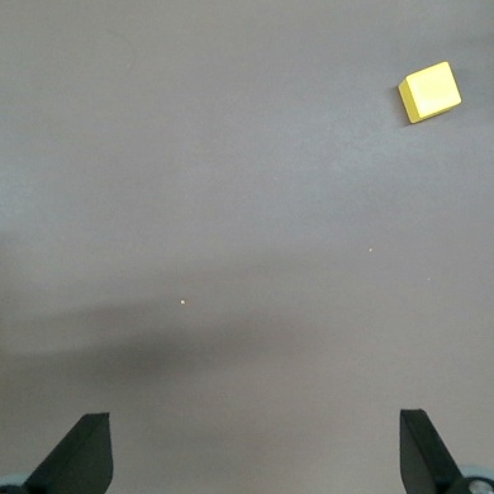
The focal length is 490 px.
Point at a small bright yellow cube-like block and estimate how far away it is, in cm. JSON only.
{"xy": [430, 93], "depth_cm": 54.8}
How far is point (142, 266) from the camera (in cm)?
62.2
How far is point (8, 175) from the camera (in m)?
0.615
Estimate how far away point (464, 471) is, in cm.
63.9
